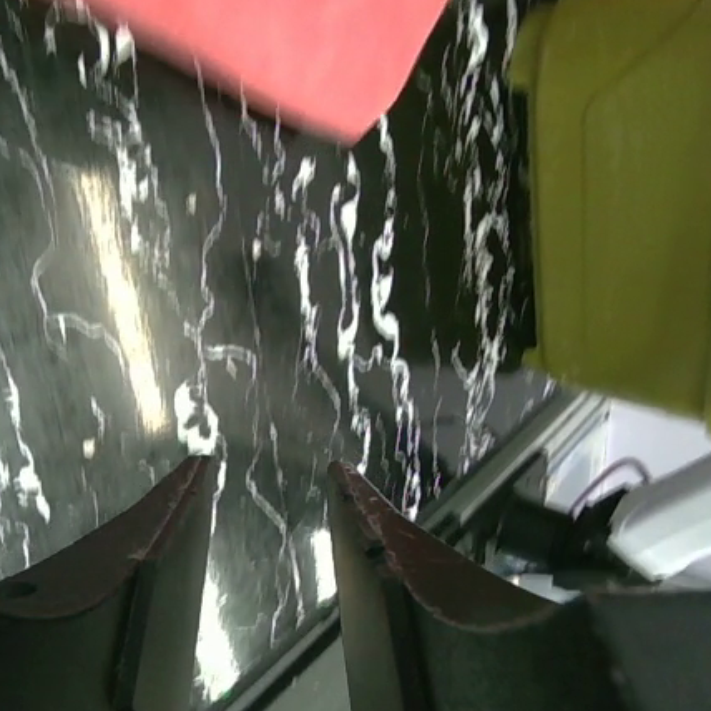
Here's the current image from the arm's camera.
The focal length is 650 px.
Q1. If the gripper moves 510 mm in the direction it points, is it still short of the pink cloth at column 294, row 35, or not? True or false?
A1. false

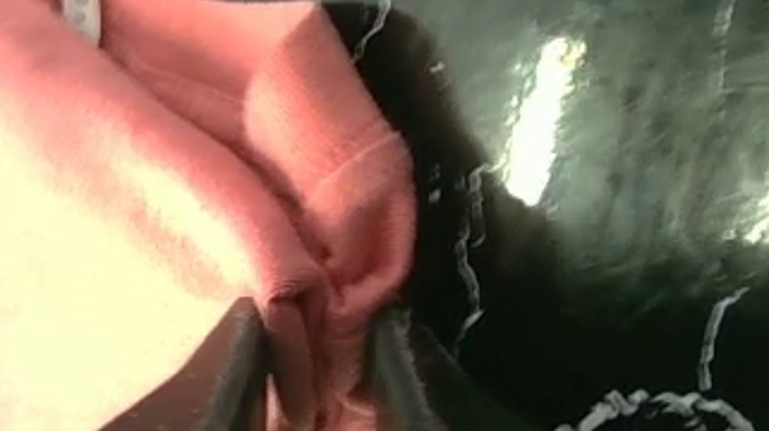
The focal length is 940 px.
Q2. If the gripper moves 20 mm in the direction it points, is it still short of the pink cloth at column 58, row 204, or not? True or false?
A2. true

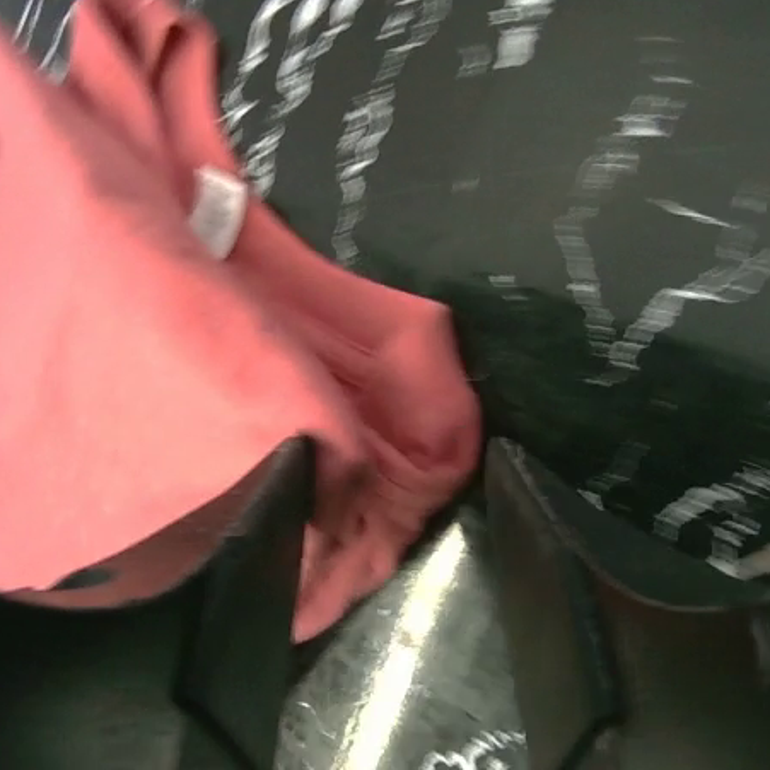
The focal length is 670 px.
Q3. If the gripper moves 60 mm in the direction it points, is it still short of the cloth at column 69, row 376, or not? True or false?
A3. false

